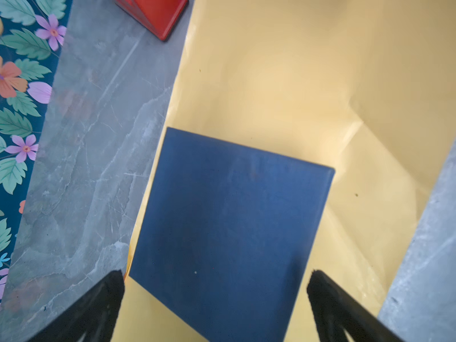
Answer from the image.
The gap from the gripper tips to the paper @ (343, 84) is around 188 mm.
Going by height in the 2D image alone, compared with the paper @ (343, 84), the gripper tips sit lower.
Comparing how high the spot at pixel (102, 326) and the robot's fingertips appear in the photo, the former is lower.
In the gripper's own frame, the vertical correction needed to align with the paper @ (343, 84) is 77 mm up.
